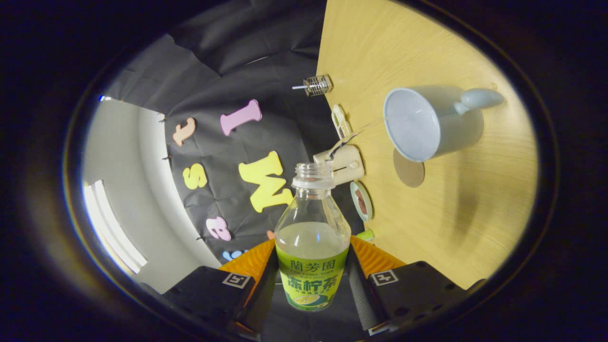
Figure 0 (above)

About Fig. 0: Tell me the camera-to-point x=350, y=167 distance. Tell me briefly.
52.0 cm or so.
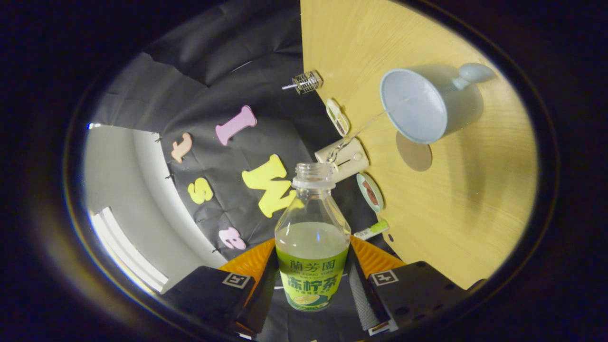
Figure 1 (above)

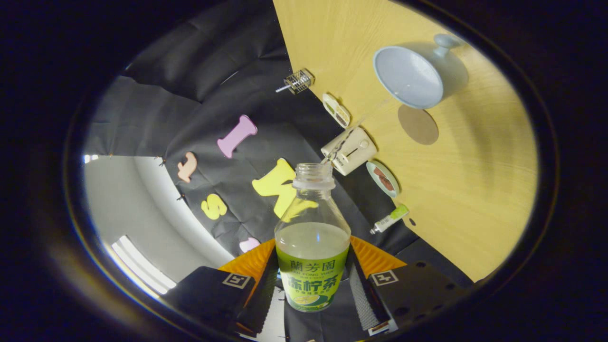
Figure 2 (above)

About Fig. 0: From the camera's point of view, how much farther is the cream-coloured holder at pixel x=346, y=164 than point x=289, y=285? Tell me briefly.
Something like 41.8 cm.
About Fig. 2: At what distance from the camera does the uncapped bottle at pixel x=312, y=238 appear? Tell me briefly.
The uncapped bottle at pixel x=312, y=238 sits about 9.3 cm away.
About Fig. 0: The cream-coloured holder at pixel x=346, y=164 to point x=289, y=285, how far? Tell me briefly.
Somewhere around 46.7 cm.
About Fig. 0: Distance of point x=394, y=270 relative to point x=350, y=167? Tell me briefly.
Straight line: 47.9 cm.
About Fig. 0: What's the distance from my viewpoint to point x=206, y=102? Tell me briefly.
I'd estimate 73.0 cm.
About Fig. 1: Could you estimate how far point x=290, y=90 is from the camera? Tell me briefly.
Depth: 69.8 cm.
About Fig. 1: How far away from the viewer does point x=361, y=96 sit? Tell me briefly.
Roughly 31.7 cm.
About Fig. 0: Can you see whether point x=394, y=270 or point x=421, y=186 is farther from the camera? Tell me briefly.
Point x=421, y=186 is further.
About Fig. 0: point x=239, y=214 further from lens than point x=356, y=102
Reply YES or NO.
YES
